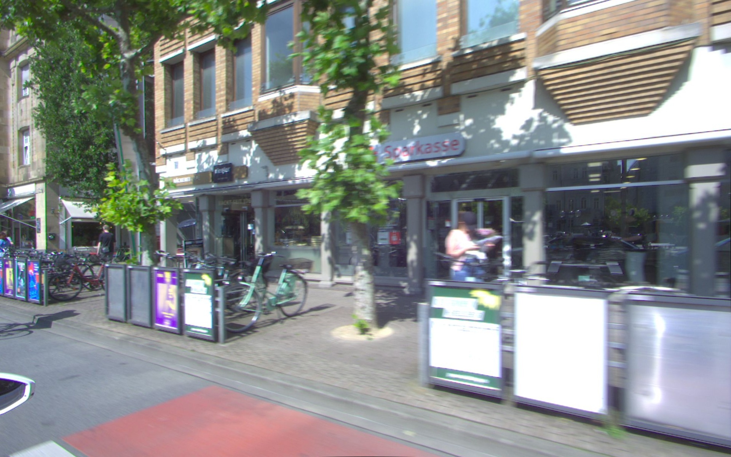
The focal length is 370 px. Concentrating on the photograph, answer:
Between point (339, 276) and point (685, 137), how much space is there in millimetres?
7332

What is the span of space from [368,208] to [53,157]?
21902mm

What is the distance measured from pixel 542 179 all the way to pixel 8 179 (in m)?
28.4

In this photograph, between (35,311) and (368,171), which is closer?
(368,171)

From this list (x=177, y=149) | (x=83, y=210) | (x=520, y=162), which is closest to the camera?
(x=520, y=162)

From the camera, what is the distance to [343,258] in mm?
10372

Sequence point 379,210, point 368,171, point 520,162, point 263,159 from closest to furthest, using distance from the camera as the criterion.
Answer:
point 379,210 < point 368,171 < point 520,162 < point 263,159

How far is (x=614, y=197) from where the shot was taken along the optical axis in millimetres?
16020

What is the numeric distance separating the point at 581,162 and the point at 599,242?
3.79 m

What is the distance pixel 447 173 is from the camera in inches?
320

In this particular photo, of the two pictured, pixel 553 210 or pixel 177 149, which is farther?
pixel 177 149

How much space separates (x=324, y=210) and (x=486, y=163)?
4.04m

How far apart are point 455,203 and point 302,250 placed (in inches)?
171

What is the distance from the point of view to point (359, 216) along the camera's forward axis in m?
4.91

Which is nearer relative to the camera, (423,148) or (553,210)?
(423,148)

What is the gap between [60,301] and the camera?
334 inches

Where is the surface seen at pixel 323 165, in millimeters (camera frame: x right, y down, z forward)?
(-602, -934, 5225)

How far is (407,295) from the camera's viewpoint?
8.41 metres

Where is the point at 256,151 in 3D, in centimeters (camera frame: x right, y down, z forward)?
(-327, -242, 1115)

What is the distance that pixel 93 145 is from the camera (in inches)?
653

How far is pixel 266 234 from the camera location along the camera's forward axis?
36.4ft

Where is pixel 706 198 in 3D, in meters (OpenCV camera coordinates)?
(5.32, -0.56, 5.84)

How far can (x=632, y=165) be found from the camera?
31.4ft
